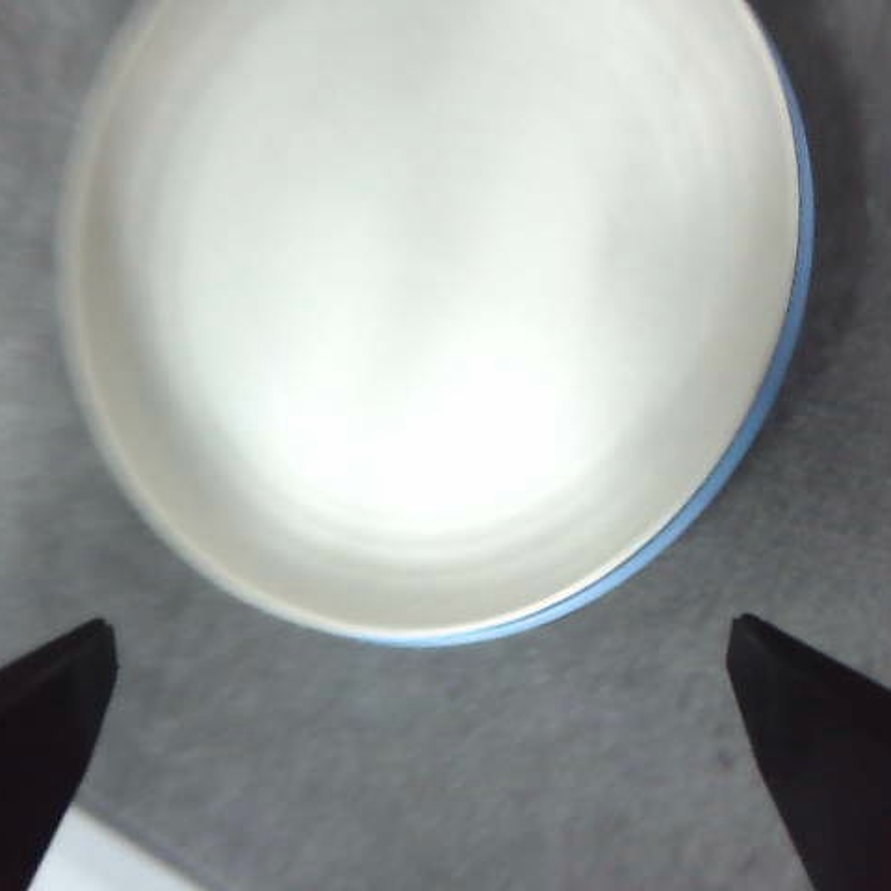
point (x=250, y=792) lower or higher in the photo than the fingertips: Lower
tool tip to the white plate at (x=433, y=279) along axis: 14.4cm
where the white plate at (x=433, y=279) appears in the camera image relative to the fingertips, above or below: Above
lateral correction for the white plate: Right: 0.3cm
